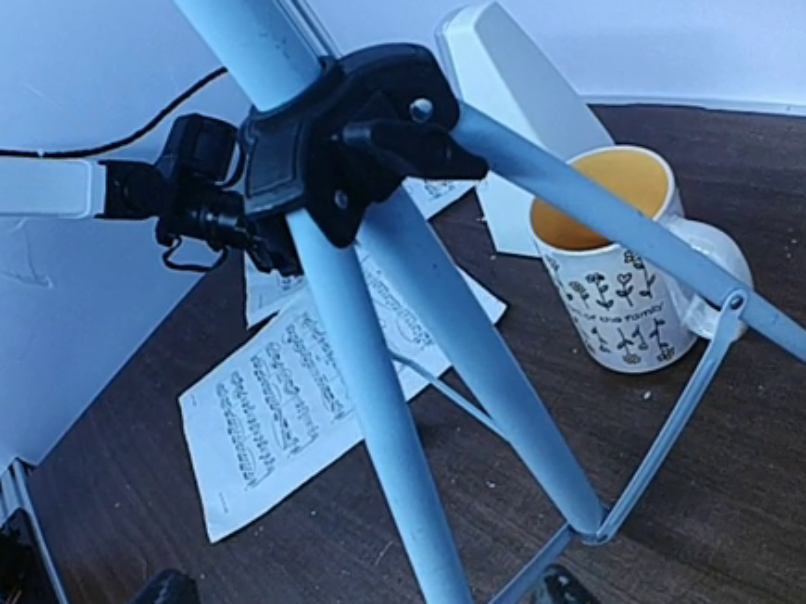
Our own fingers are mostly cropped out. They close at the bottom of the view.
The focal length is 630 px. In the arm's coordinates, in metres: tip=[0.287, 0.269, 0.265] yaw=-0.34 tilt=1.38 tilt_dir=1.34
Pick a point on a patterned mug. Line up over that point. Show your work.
Patterned mug: pixel (634, 315)
Where the gripper would land: below the image
Error right in the image ≈ 0.073 m
Error up in the image ≈ 0.203 m
Image right, in the arm's axes = (cos(yaw), sin(yaw)) = (cos(-0.34), sin(-0.34)) = (0.943, -0.333)
Image up, in the arm's axes = (-sin(yaw), cos(yaw)) = (0.333, 0.943)
Move = error right × image right + error up × image up = 0.073 × (0.943, -0.333) + 0.203 × (0.333, 0.943) = (0.136, 0.167) m
Target = tip + move = (0.287, 0.269) + (0.136, 0.167) = (0.423, 0.436) m
Distance to move = √(0.136² + 0.167²) = 0.215 m
Lined up to begin with (within 0.02 m)? 0.215 ≥ 0.02, so no
